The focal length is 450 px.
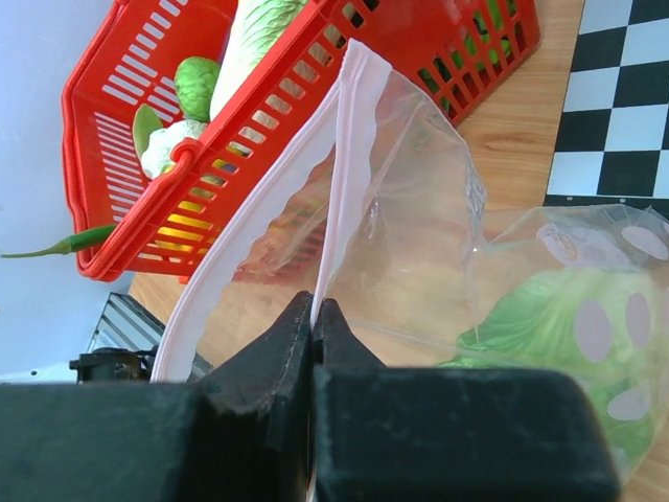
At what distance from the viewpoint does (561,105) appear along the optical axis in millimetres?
405

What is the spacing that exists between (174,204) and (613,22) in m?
0.378

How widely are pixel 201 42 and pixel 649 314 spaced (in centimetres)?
54.4

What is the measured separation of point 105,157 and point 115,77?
0.128 m

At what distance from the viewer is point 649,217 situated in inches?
12.17

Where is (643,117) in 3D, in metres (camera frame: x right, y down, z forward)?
(0.228, -0.098, 0.327)

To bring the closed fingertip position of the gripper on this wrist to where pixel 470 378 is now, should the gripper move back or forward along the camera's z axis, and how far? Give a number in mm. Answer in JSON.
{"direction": "back", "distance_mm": 114}

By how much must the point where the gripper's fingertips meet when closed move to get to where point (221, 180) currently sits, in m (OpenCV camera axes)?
(-0.088, -0.076, 0.223)

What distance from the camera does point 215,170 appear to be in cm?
34.7

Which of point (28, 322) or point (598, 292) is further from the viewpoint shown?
point (28, 322)

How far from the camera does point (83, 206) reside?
0.422 m

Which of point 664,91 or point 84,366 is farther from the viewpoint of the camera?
point 84,366

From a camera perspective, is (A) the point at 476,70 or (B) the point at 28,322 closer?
(A) the point at 476,70

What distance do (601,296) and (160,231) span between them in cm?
33.3

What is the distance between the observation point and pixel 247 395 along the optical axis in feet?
0.228

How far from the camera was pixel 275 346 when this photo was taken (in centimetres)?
9.8

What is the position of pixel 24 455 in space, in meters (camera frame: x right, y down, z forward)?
(-0.022, 0.014, 0.032)

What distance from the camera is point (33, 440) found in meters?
0.032

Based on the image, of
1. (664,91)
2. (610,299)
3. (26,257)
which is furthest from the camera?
(26,257)

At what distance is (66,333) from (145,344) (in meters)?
0.202

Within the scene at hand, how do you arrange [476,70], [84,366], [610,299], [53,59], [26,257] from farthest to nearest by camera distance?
[26,257] → [53,59] → [84,366] → [476,70] → [610,299]

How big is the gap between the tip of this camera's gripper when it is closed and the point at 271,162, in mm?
243

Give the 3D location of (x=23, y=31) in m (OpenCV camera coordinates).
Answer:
(-0.453, -0.319, 0.643)

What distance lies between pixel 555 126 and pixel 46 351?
86.4 cm

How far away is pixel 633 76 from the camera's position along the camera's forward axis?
0.338 metres

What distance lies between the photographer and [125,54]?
535 mm

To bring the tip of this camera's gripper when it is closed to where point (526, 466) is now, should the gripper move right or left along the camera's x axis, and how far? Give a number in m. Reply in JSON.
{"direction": "right", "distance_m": 0.019}
